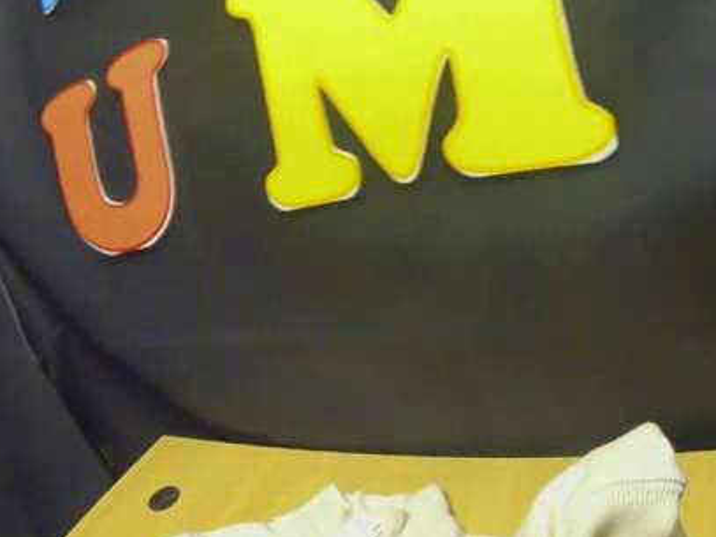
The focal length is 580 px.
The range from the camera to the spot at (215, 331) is 73.9cm.
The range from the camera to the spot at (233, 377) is 76.3cm.
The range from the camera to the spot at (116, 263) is 78.8cm.
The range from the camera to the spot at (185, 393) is 83.1cm.
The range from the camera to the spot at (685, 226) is 42.6cm.
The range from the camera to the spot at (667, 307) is 46.2cm.
